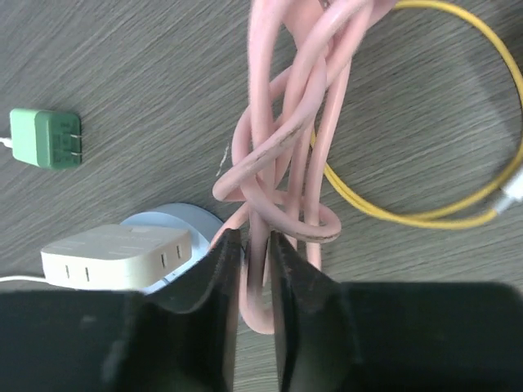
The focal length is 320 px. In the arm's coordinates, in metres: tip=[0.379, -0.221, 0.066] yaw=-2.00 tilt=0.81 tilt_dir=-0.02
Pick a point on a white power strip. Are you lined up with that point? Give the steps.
White power strip: at (109, 256)
Going straight down, the gripper lands at: (255, 237)
Offset right in the picture ≈ -0.056 m
Offset up in the picture ≈ -0.007 m
Picture right, in the arm's axes = (cos(yaw), sin(yaw)) = (cos(-2.00), sin(-2.00)) = (-0.416, -0.909)
Picture up, in the arm's axes = (-sin(yaw), cos(yaw)) = (0.909, -0.416)
Move = offset right * picture right + offset up * picture up = -0.056 * (-0.416, -0.909) + (-0.007) * (0.909, -0.416) = (0.017, 0.054) m
Goal = tip + move = (0.379, -0.221) + (0.017, 0.054) = (0.396, -0.167) m
Distance to move = sqrt(0.017^2 + 0.054^2) = 0.057 m
Lined up (within 0.02 m)? 0.057 >= 0.02, so no
